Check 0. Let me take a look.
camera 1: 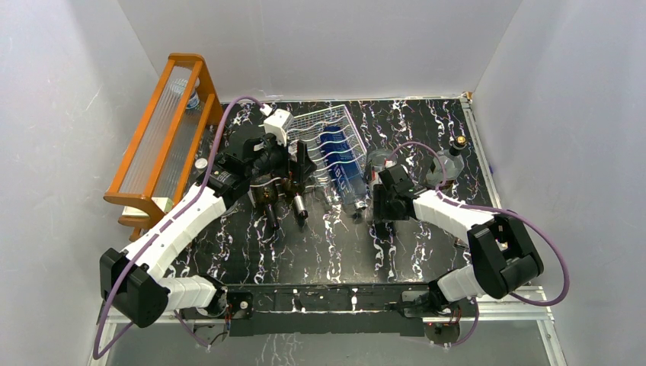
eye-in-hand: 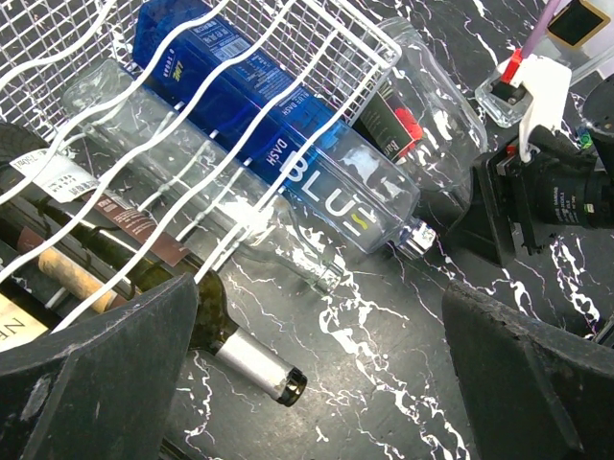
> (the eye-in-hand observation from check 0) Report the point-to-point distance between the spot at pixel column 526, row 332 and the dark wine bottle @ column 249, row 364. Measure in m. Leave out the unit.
0.25
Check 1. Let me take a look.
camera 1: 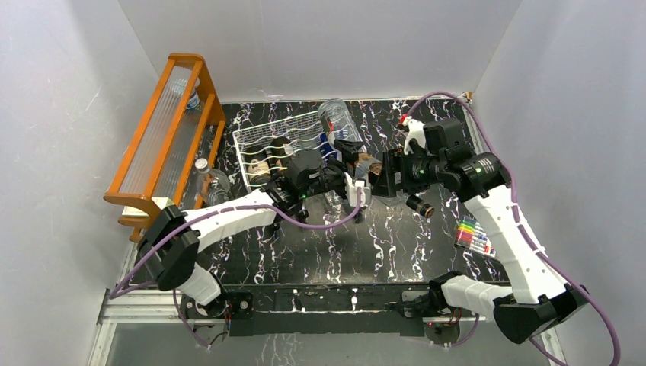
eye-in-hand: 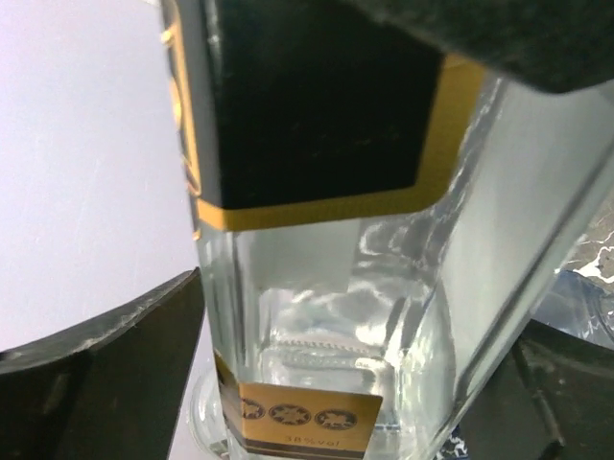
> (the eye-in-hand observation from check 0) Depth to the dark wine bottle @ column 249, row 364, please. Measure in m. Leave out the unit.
0.31
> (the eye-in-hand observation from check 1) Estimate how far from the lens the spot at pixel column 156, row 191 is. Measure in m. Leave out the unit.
0.61
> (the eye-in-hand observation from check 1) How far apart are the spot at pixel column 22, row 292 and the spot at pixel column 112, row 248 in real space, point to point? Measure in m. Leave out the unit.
0.11
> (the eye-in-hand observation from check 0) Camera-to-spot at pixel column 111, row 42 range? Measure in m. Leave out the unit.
0.40
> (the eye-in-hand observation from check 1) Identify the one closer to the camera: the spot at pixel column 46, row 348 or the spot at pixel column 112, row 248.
spot at pixel column 46, row 348
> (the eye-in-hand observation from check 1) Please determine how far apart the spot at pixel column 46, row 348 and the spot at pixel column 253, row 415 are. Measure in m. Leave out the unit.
0.05
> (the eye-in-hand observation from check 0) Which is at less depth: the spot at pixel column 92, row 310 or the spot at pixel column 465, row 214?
spot at pixel column 92, row 310
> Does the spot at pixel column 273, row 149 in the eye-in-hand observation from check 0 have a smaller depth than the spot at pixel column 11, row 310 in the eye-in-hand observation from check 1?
Yes.
